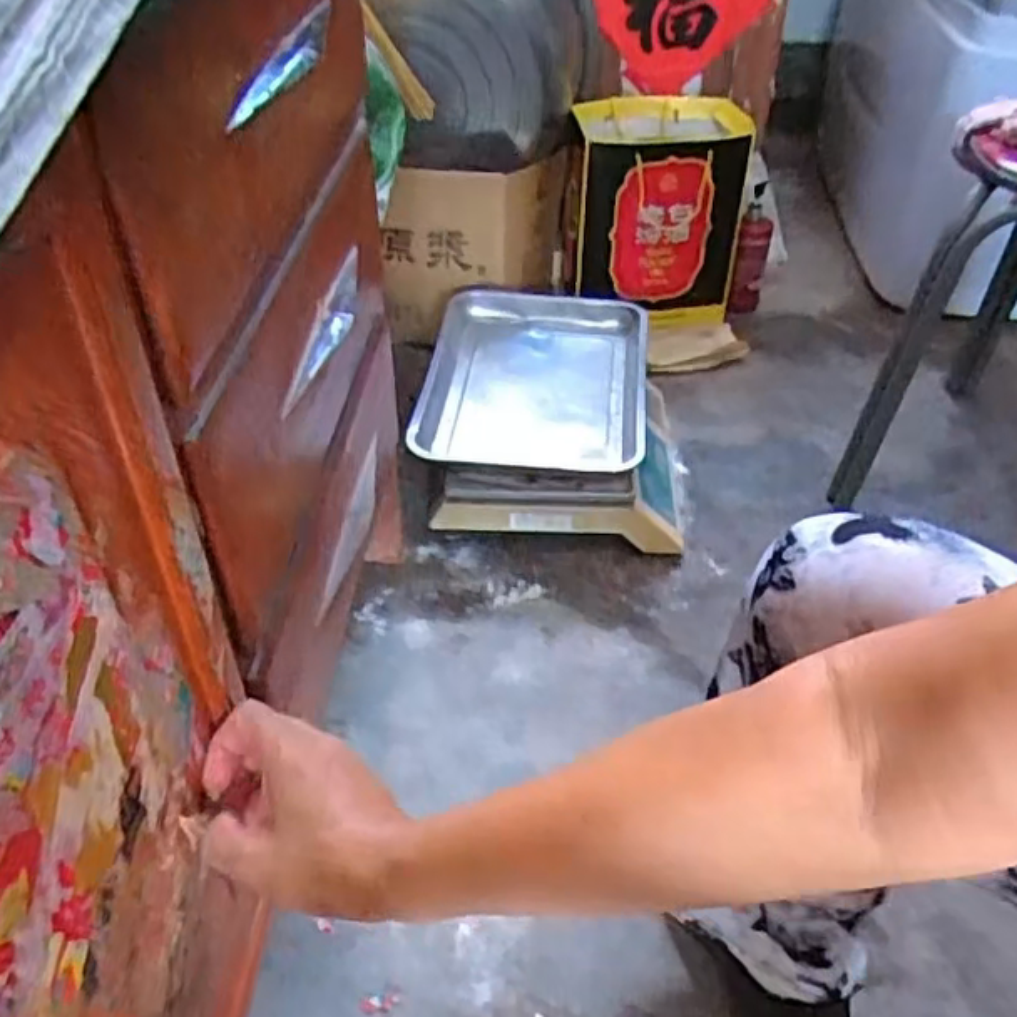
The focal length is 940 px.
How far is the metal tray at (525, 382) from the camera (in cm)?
124.8
